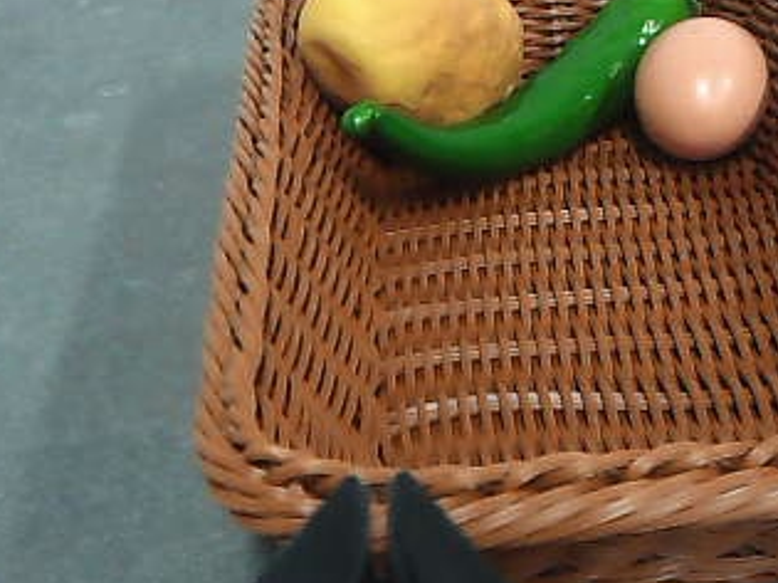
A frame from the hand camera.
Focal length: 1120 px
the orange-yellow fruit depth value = 0.35 m.
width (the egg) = 0.04 m.
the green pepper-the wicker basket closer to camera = The wicker basket.
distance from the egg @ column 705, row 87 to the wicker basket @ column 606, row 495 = 0.20 m.
